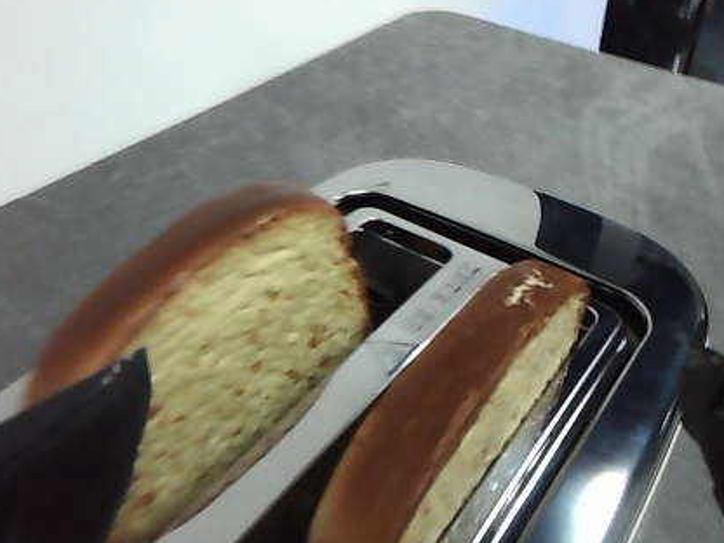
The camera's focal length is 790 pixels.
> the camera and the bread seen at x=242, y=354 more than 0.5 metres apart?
no
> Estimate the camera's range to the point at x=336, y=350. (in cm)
25.9 centimetres
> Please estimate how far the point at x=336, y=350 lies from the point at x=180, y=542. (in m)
0.082 metres
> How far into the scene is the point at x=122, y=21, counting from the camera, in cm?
63.5 centimetres
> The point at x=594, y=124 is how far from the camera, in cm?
71.9 centimetres
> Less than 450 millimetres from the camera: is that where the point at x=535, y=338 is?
yes
